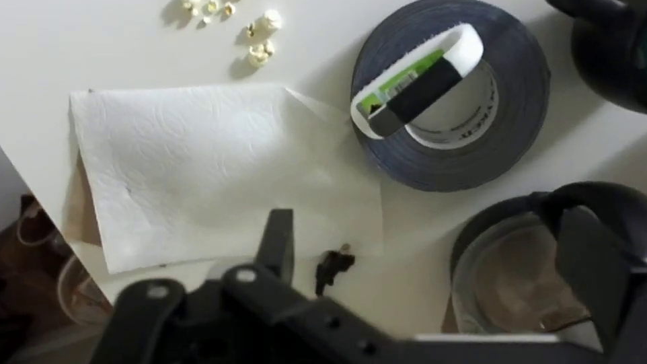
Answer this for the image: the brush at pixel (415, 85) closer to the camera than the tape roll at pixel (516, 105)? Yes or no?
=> Yes.
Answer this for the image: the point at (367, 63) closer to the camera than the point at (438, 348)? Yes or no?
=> No.
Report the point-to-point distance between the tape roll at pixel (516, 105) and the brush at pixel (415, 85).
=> 4.4 inches.
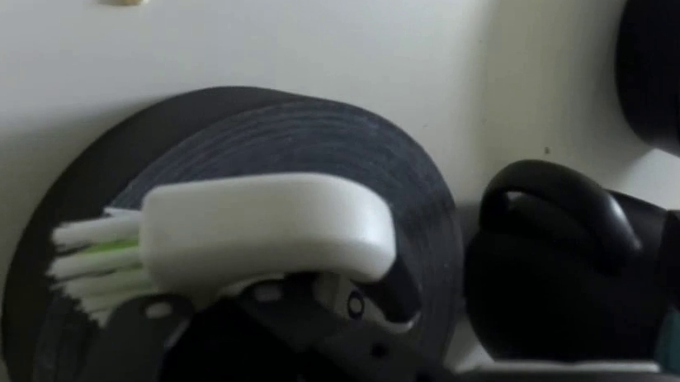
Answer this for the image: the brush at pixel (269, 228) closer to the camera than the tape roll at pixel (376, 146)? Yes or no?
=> Yes.
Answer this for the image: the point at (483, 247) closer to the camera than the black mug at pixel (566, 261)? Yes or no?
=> No.
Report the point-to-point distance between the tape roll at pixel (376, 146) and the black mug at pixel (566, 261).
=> 4.0 inches.
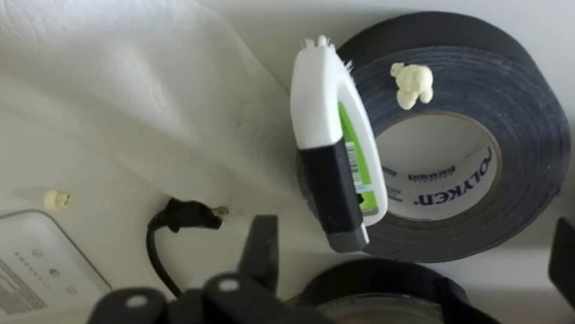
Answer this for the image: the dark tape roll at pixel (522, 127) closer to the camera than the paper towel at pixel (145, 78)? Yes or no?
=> Yes.
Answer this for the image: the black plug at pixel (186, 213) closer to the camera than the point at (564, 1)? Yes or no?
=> No.
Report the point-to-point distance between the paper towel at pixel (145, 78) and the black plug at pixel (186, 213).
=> 4.3 inches.
